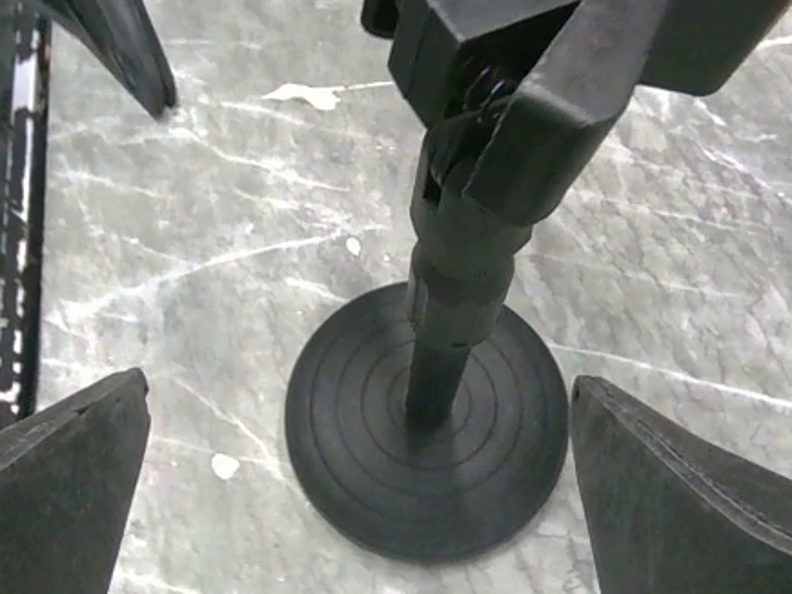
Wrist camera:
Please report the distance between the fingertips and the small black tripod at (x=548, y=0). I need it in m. Around 0.078 m.
